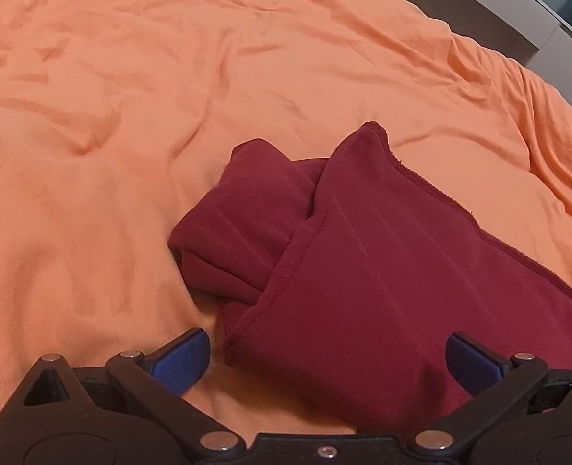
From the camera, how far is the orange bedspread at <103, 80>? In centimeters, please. 27.3 cm
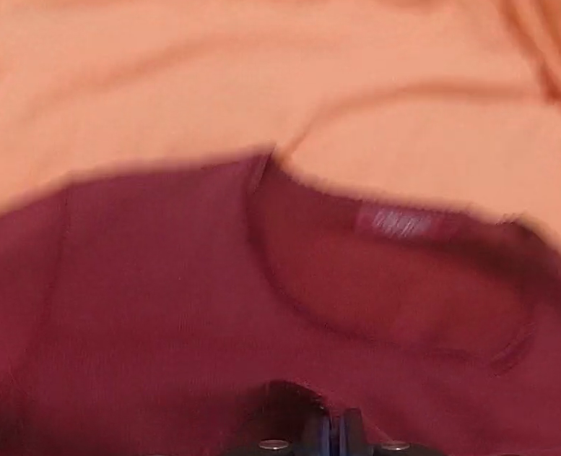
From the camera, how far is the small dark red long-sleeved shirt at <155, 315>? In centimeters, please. 22.1 cm
